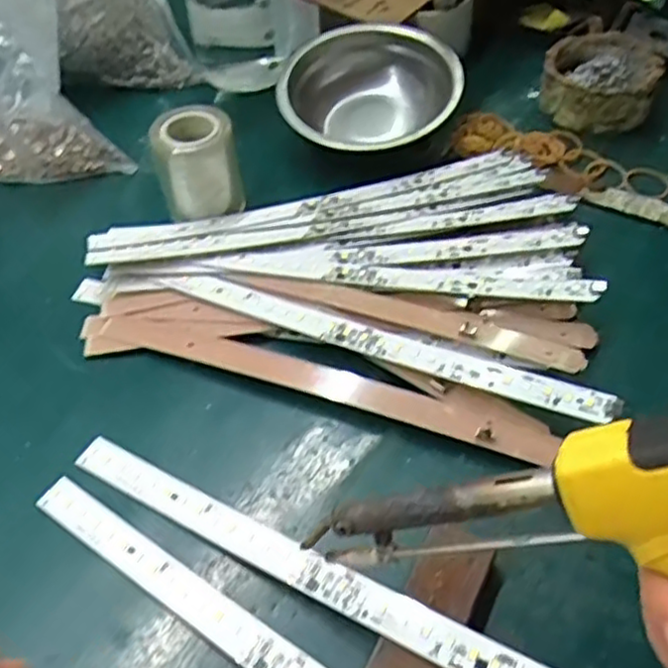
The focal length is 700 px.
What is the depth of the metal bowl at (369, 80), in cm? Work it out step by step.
Edges: (276, 87), (464, 87)
Physical size: about 14.2 cm
Apparent size = 464 - 276 = 188 px
Depth = focal length * physical size / apparent size = 700 * 14.2 / 188 = 52.9 cm
